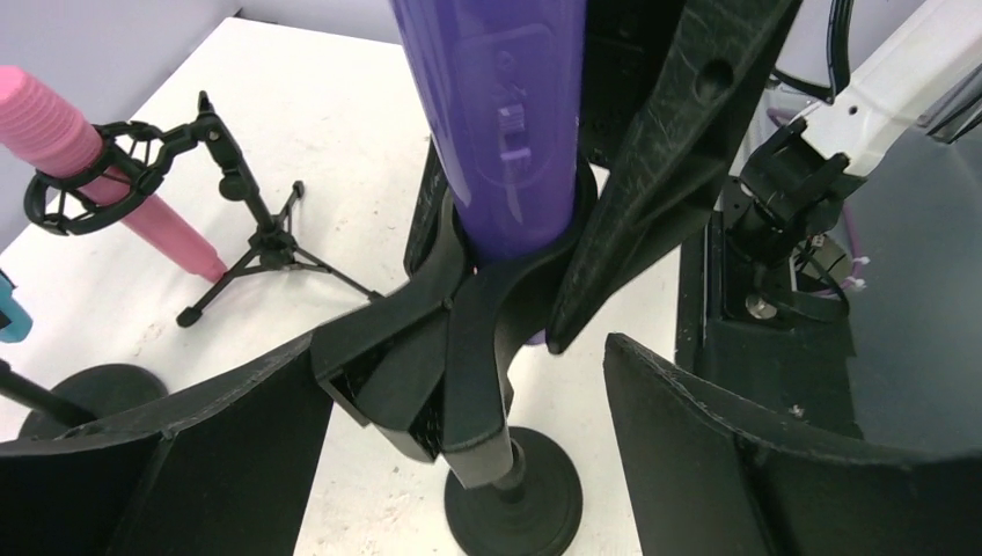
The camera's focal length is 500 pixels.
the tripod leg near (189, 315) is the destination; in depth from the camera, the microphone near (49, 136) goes farther
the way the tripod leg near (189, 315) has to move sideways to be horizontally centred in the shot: right.
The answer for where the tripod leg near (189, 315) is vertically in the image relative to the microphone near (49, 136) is down.
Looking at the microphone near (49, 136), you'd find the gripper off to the right in this shot.
